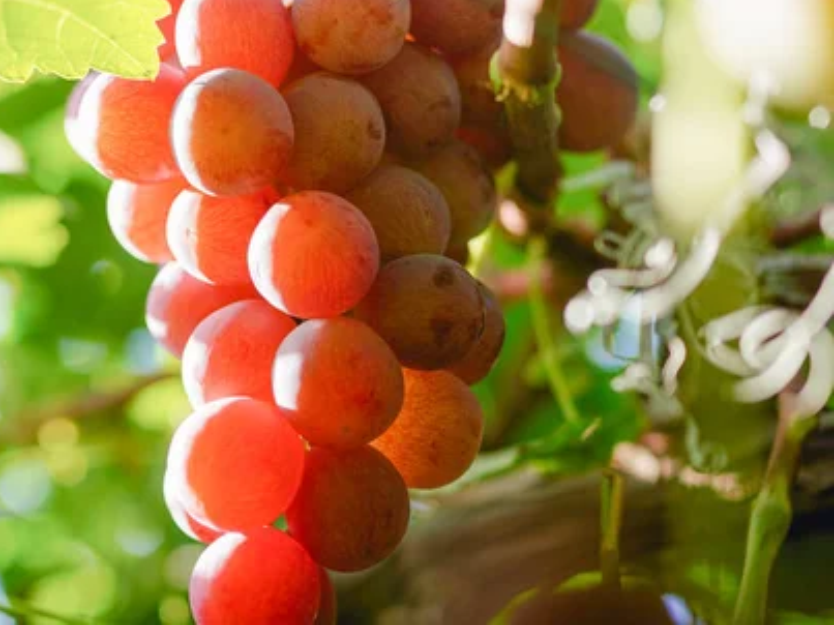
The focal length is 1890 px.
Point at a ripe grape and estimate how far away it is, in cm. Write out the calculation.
Position in the image: (313, 255)
Edge pixels: (249, 270), (375, 241)
Span in the image = sqrt((375 - 249)**2 + (270 - 241)**2) = 129 px
Physical span ~ 2.2 cm
Distance from the camera = focal length * physical span / span in the image = 1890 * 2.2 / 129 = 32.2 cm
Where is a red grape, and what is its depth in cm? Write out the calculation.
Position in the image: (338, 383)
Edge pixels: (290, 334), (383, 431)
Span in the image = sqrt((383 - 290)**2 + (431 - 334)**2) = 134 px
Physical span ~ 2.2 cm
Distance from the camera = focal length * physical span / span in the image = 1890 * 2.2 / 134 = 31.0 cm
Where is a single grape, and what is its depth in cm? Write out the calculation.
Position in the image: (236, 464)
Edge pixels: (174, 477), (303, 448)
Span in the image = sqrt((303 - 174)**2 + (477 - 448)**2) = 132 px
Physical span ~ 2.2 cm
Distance from the camera = focal length * physical span / span in the image = 1890 * 2.2 / 132 = 31.5 cm
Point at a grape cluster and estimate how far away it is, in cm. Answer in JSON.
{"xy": [317, 226], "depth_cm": 32.2}
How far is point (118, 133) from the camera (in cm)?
33.8
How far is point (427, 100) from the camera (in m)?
0.347
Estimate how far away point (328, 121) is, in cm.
33.2
